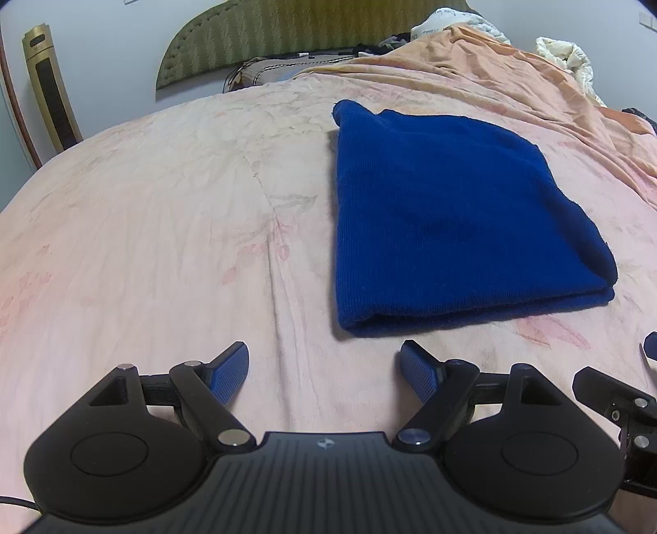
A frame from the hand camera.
Question: Report the depth value at the rumpled orange cover at [513, 78].
Answer: From the viewpoint of this photo, the rumpled orange cover at [513, 78] is 0.480 m away.

Question: Which one is more in the foreground, the surface at [499, 308] or the surface at [570, 159]?
Answer: Measured from the camera, the closer of the surface at [499, 308] and the surface at [570, 159] is the surface at [499, 308].

Question: Where in the image do you see a green padded headboard, and how far from the camera (in metres)?
Answer: [263, 41], 1.077 m

